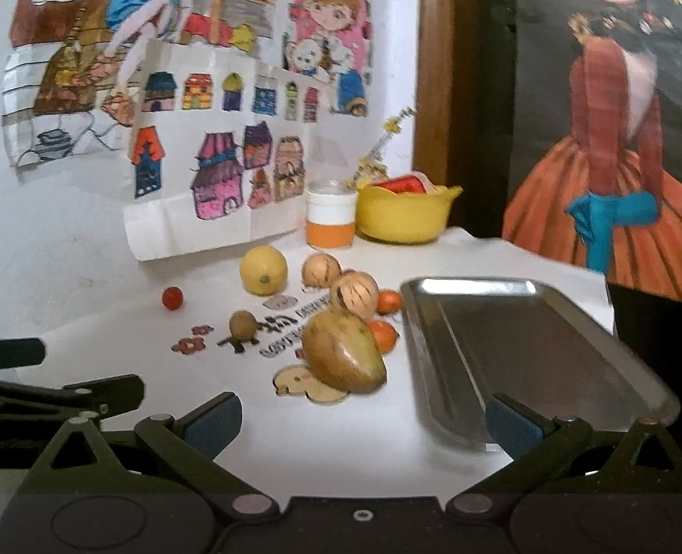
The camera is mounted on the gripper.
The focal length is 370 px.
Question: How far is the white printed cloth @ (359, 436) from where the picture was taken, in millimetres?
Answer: 218 mm, roughly.

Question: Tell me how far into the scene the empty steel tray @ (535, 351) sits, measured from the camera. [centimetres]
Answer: 31 cm or so.

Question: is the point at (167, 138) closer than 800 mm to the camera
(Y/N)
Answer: Y.

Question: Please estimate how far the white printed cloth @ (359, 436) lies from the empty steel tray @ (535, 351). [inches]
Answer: About 8 in, straight-line.

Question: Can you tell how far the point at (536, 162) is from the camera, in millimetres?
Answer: Looks like 823 mm.

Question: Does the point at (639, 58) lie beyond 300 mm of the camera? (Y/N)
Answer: Y.

